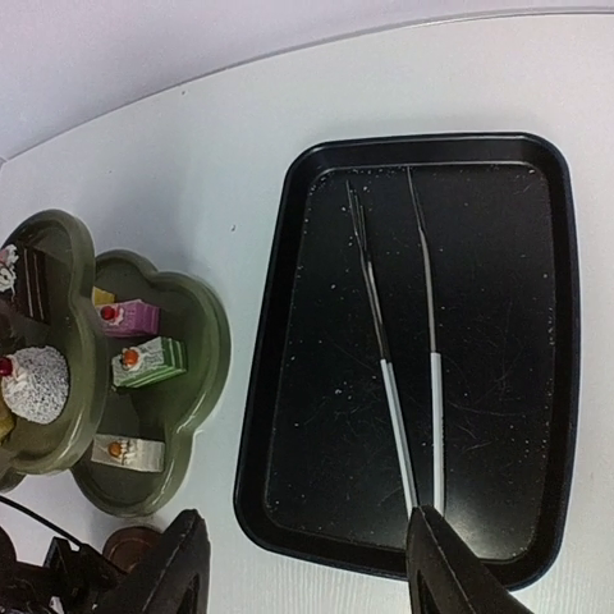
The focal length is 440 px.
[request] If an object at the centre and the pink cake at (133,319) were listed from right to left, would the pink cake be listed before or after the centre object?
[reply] after
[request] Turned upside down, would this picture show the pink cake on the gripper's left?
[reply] no
